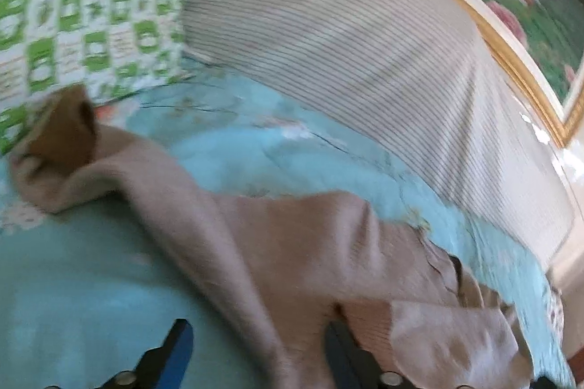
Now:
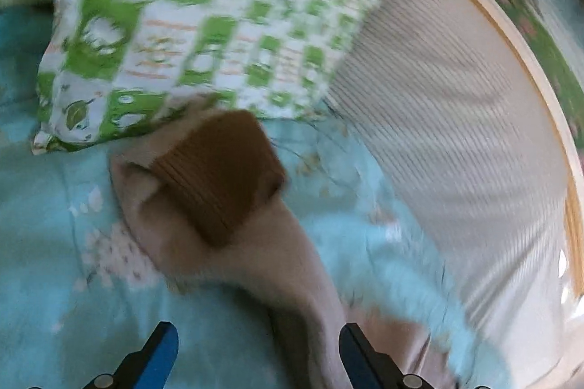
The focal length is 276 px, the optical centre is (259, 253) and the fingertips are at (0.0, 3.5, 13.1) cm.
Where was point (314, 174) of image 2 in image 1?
[185, 113]
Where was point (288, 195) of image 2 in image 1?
[157, 135]
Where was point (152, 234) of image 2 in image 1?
[35, 191]
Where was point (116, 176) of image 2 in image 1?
[12, 167]
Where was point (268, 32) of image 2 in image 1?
[87, 31]
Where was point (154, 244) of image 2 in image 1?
[37, 196]
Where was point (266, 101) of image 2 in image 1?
[114, 77]
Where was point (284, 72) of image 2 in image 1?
[120, 50]
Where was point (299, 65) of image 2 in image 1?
[133, 40]
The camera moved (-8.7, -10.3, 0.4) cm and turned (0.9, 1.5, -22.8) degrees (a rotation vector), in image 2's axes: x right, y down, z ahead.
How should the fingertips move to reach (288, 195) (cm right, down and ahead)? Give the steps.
Same point in image 1: (157, 135)
Lens distortion: too large to triangulate
Depth by eye ~ 26.4 cm
Right of the camera ~ 2.8 cm
Down from the camera ~ -5.7 cm
Offset = (right, down, depth) - fingertips = (2.8, -5.7, 26.4) - (0.0, 3.5, 13.1) = (2.8, -9.2, 13.3) cm
Is that point where the fingertips would close? no
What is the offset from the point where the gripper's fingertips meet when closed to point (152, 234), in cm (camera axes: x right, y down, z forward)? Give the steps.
Same point in image 1: (35, 191)
Lens distortion: too large to triangulate
Depth by eye ~ 15.5 cm
Right of the camera ~ -6.3 cm
Down from the camera ~ -1.2 cm
Offset = (right, down, depth) - fingertips = (-6.3, -1.2, 15.5) - (0.0, 3.5, 13.1) = (-6.3, -4.7, 2.4) cm
Is that point where the fingertips would close? no
